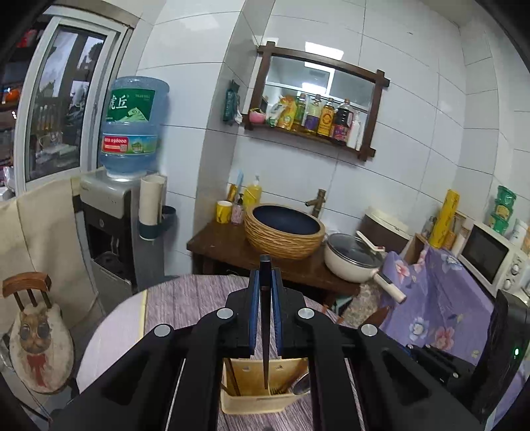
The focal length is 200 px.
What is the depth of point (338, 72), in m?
0.875
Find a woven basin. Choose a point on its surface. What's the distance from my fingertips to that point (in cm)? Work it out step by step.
Where the fingertips would meet: at (265, 275), depth ≈ 13.1 cm
Woven basin: at (280, 237), depth ≈ 80.0 cm
Forward = object depth - fingertip depth = 80.0 - 13.1 = 66.9 cm
Right of the fingertips ≈ 6.0 cm
Down from the fingertips ≈ 2.3 cm
Straight-line distance = √(forward² + right² + down²) = √(66.9² + 6.0² + 2.3²) = 67.2 cm
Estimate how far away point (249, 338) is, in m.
0.065
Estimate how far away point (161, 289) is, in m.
0.548
